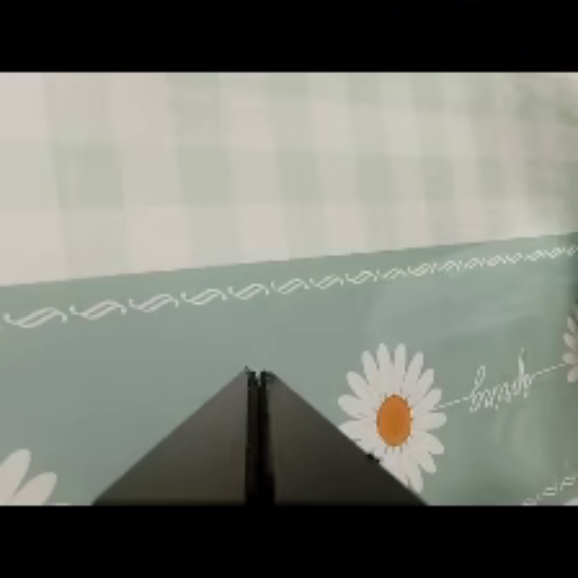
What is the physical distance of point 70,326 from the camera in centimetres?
33.9

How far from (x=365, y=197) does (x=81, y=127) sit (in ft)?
0.730

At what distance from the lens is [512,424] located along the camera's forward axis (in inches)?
22.08

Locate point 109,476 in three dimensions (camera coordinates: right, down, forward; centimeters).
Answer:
(-8.9, 9.9, 34.4)

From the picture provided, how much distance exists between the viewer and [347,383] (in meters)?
0.451

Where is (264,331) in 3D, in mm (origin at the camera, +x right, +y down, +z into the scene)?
(-3, 22, 414)

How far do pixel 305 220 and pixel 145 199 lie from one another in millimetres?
123

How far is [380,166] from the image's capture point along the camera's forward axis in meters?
0.493

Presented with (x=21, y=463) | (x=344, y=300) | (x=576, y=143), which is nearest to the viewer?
(x=21, y=463)

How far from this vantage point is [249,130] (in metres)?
0.420

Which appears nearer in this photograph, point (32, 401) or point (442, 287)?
point (32, 401)

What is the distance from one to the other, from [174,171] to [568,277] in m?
0.450

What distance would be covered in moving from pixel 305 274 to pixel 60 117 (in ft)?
0.624

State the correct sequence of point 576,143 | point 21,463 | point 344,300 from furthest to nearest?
point 576,143
point 344,300
point 21,463

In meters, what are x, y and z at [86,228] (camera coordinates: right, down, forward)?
(-0.103, -0.040, 0.349)

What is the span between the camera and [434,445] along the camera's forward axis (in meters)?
0.499

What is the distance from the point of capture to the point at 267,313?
1.366 ft

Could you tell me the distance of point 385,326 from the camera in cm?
48.0

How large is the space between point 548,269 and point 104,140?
0.460 metres

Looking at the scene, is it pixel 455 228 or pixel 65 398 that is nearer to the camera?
pixel 65 398

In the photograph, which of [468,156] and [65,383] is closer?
[65,383]

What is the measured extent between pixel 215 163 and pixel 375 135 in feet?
0.509

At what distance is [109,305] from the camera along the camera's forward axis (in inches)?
13.90
